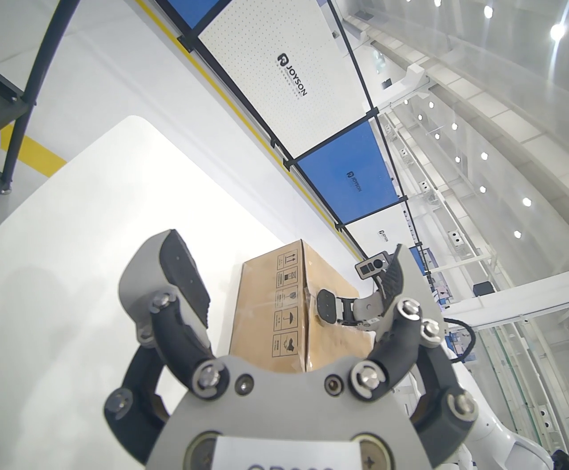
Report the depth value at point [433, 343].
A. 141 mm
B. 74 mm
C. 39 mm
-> B
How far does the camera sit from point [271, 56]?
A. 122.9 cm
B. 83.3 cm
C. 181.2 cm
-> C
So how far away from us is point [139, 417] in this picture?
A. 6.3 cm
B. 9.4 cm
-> A
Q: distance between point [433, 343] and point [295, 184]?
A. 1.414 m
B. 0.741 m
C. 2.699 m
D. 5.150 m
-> C
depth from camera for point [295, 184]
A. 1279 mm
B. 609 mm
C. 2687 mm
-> C
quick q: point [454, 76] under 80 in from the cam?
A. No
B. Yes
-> A
